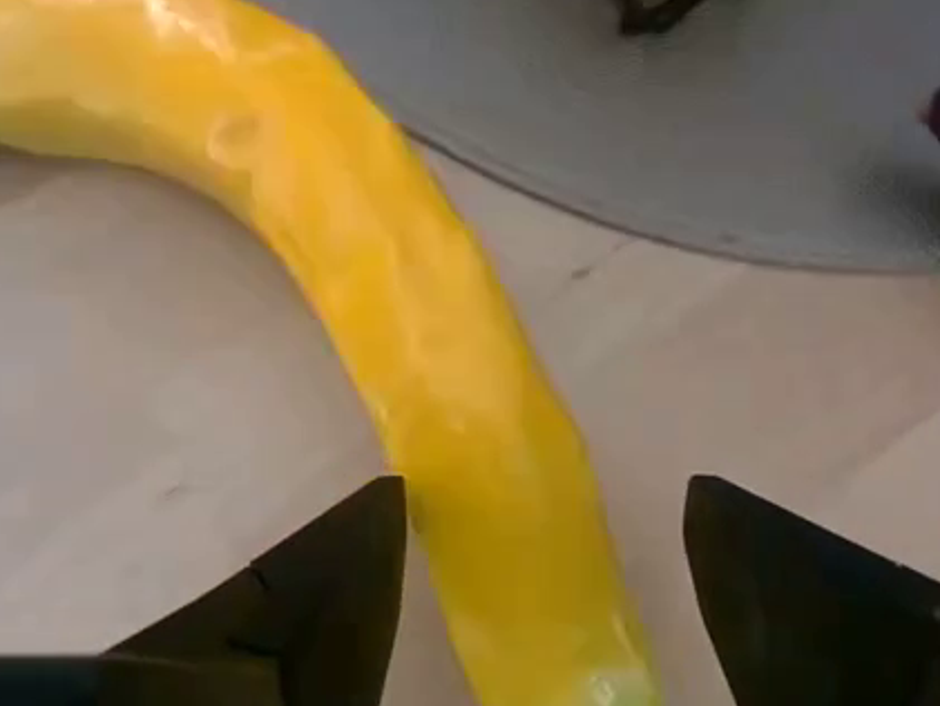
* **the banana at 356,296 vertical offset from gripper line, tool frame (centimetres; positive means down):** -2.9
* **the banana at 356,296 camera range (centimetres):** 12.1
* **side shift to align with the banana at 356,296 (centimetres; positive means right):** -2.9
